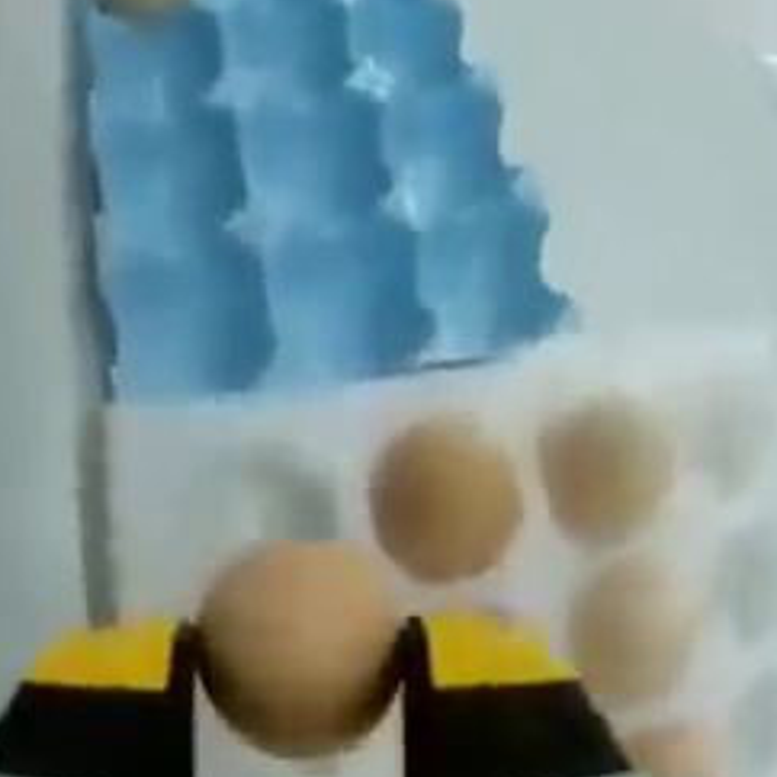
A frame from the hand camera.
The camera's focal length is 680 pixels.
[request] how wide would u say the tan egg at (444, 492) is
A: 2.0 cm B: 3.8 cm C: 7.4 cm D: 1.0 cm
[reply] B: 3.8 cm
